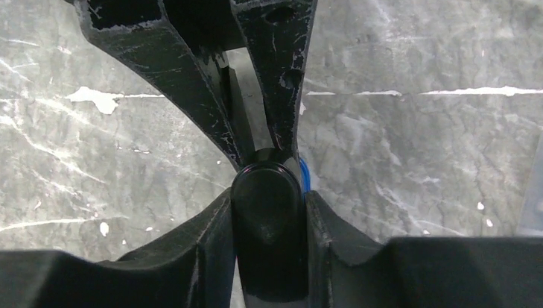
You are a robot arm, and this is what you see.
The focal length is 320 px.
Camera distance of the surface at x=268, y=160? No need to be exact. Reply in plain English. From the viewpoint of this photo, the surface at x=268, y=160 is 13 centimetres away.
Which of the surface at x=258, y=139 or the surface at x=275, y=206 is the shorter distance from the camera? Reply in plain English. The surface at x=258, y=139 and the surface at x=275, y=206 differ in depth, and the closer of them is the surface at x=275, y=206.
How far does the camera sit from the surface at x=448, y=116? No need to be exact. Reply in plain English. The surface at x=448, y=116 is at a depth of 19 centimetres.
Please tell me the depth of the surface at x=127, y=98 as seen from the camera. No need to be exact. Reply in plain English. The distance from the camera to the surface at x=127, y=98 is 21 centimetres.
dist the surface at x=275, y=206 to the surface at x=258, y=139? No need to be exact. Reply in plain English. The surface at x=275, y=206 and the surface at x=258, y=139 sit about 8 centimetres from each other.
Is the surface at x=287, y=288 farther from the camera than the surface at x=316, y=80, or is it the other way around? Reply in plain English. Of the surface at x=287, y=288 and the surface at x=316, y=80, the camera is farther from the surface at x=316, y=80.
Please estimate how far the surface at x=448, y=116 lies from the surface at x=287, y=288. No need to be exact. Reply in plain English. Going straight from the surface at x=448, y=116 to the surface at x=287, y=288 covers 14 centimetres.
